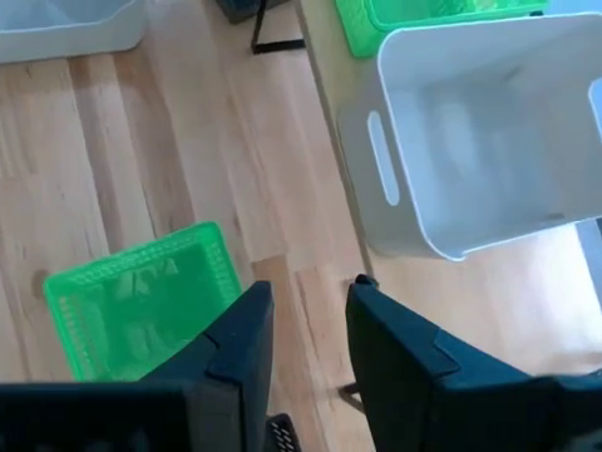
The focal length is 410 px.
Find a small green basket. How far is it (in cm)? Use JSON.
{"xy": [138, 300], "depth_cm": 39.8}
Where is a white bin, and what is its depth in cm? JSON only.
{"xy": [482, 165], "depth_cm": 33.5}
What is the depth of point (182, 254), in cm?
41.4
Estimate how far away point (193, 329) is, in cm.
40.7
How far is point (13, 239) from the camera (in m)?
0.381
